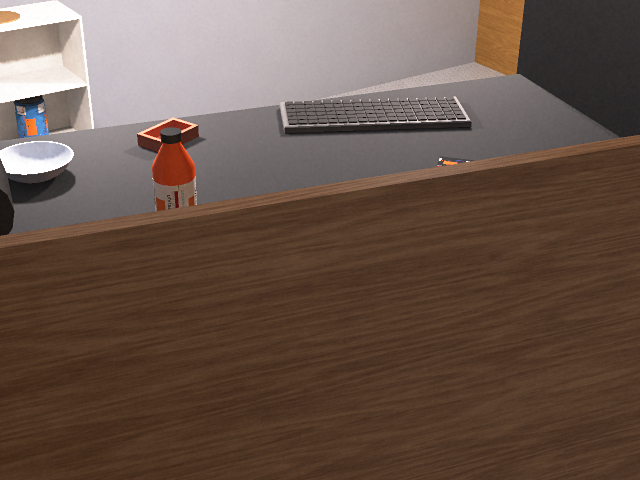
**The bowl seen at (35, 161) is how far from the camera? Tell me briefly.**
Approximately 170 cm.

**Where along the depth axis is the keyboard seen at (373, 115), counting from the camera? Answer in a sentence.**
The camera is 187 cm from the keyboard seen at (373, 115).

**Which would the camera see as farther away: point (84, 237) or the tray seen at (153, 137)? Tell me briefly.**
Looks like the tray seen at (153, 137).

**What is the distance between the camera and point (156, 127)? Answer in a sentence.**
It's roughly 180 cm from the lens.

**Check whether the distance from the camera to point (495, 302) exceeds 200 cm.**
no

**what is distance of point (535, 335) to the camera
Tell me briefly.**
Close to 101 cm.

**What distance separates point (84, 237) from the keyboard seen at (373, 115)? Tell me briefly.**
Estimated: 116 cm.

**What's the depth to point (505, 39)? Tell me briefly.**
Depth: 467 cm.

